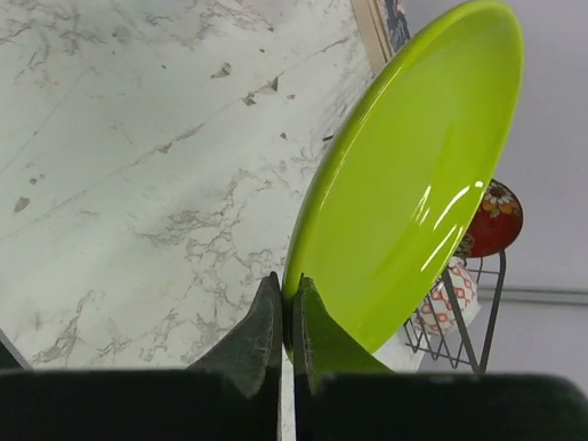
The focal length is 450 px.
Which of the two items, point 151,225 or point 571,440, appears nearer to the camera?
point 571,440

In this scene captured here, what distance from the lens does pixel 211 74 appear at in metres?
0.379

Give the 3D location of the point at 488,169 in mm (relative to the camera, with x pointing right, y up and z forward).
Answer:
(94, 25, 216)

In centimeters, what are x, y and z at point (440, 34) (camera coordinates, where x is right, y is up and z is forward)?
(4.3, 5.4, 13.0)

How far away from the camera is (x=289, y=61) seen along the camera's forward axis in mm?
471

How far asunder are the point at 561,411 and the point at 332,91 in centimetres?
53.4

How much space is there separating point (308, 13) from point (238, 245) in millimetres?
285

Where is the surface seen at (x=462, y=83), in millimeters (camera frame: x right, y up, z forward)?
(67, 54, 177)

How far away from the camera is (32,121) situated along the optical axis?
26.1cm

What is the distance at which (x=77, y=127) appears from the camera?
283 mm

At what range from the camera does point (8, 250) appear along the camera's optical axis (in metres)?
0.248

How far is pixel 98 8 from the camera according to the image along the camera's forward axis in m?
0.297

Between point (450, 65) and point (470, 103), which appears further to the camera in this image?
point (470, 103)

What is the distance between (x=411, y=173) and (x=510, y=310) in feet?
2.534

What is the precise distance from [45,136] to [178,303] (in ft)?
0.490

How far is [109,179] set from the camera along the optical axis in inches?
11.78

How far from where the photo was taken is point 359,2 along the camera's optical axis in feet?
1.914

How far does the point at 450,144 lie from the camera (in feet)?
0.656

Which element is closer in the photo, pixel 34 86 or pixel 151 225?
pixel 34 86

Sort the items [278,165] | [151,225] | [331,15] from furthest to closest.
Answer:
[331,15], [278,165], [151,225]

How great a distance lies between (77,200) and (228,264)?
0.142m

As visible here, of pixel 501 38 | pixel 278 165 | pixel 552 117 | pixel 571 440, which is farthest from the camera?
pixel 552 117

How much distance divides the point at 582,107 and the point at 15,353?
0.756 meters
